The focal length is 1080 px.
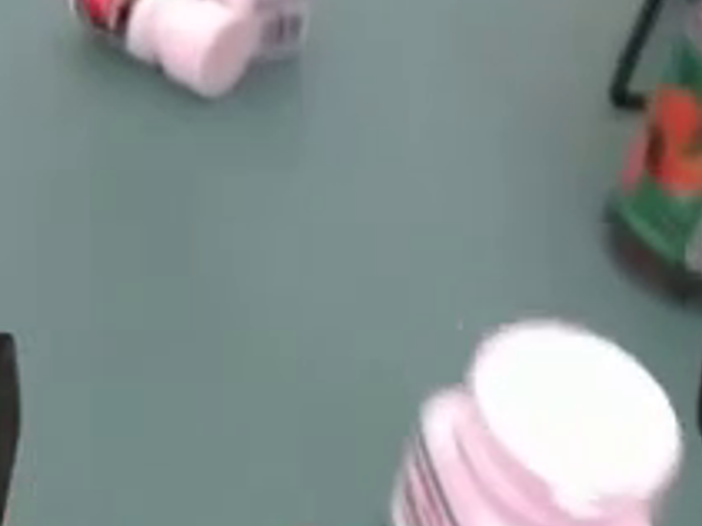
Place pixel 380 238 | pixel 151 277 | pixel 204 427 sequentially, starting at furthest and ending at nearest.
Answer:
1. pixel 380 238
2. pixel 151 277
3. pixel 204 427

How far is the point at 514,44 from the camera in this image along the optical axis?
0.464m

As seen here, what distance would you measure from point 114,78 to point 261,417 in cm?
16.2

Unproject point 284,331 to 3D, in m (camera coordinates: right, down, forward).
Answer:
(-0.020, 0.020, 0.321)

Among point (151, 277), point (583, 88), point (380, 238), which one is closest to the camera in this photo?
point (151, 277)

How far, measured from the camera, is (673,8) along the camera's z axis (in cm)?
51.6

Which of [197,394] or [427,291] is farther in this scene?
[427,291]

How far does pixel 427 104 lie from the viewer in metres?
0.421

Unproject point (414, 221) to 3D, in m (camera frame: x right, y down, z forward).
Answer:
(0.020, -0.015, 0.368)

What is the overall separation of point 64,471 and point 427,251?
0.469ft

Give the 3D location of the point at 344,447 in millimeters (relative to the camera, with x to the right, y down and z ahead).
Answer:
(-3, 49, 295)

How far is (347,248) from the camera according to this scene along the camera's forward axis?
0.353 m

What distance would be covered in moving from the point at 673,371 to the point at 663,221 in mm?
48

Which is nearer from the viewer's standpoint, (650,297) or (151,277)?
(151,277)

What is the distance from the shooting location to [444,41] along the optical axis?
0.456 metres

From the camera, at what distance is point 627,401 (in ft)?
0.690

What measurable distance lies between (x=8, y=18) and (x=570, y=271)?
0.233 m

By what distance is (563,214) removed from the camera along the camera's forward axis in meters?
0.386

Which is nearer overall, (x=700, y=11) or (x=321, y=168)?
(x=700, y=11)

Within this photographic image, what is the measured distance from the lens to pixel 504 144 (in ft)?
1.344

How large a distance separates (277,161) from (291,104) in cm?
3.6

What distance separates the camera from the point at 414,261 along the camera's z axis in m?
0.354

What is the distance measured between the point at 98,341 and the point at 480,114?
188 millimetres
